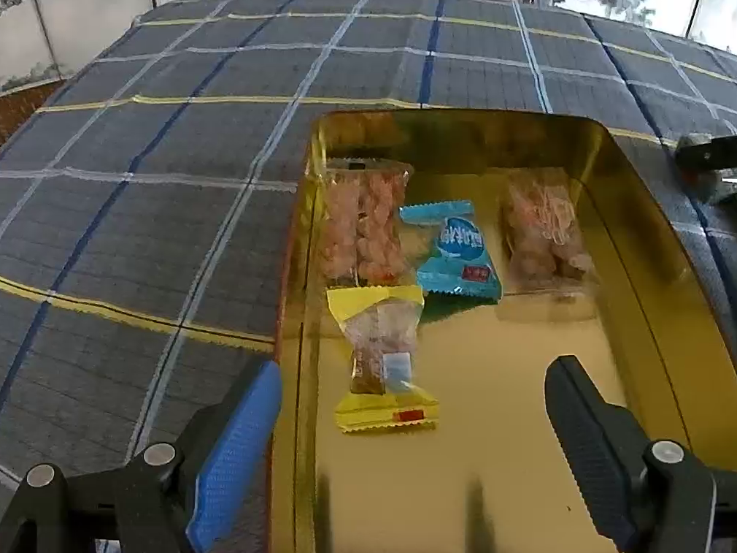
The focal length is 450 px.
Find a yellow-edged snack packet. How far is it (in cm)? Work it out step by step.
Location: (378, 321)
Endpoints: (378, 286), (387, 427)
Span in pixels = sqrt((387 - 378)^2 + (427 - 286)^2) = 141 px
Physical span: about 6.2 cm
Distance from the camera = focal length * physical span / span in pixels = 450 * 6.2 / 141 = 19.8 cm
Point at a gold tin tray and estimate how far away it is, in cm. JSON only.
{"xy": [462, 511], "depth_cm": 15.5}
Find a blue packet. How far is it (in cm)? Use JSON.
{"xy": [459, 267], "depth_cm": 21.5}
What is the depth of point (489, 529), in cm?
15.0
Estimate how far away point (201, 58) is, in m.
0.42
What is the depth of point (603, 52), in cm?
47.2
